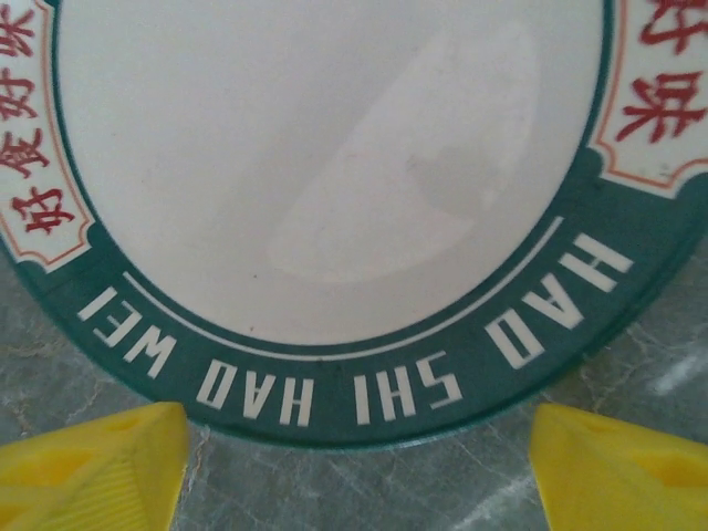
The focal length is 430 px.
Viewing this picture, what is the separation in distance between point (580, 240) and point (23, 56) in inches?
5.53

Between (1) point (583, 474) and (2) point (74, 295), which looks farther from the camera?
(2) point (74, 295)

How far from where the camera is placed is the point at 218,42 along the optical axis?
0.103m

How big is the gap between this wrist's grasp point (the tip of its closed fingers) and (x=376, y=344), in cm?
1.8

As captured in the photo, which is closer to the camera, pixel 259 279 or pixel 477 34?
pixel 477 34

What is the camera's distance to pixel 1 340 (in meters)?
0.148

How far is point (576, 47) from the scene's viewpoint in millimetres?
85

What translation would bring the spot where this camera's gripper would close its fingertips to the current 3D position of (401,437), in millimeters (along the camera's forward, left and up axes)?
(4, -9, -5)

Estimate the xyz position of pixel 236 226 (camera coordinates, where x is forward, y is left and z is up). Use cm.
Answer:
(11.0, 3.1, 0.9)

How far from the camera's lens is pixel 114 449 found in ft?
0.228

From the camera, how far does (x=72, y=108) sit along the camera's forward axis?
111 mm

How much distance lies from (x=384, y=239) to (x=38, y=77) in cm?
9.8

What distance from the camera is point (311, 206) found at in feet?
0.344

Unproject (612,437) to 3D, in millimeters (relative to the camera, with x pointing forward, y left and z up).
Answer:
(74, -44, -30)

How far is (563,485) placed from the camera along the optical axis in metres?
0.080

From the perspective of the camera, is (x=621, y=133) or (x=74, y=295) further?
(x=74, y=295)

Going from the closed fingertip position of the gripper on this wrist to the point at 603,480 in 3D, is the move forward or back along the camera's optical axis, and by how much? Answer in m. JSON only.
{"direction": "back", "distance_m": 0.026}

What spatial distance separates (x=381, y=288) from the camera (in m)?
0.103

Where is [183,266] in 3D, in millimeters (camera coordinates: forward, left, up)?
(114, 46, -1)

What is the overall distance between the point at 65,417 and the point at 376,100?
14.5 centimetres

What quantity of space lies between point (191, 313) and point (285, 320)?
0.026 meters

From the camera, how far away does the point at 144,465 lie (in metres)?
0.076

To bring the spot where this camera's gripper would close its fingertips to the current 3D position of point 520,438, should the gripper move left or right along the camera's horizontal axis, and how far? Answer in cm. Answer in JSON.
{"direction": "right", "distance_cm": 4.0}

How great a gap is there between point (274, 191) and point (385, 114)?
3.2cm

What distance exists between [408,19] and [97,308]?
10.6 cm
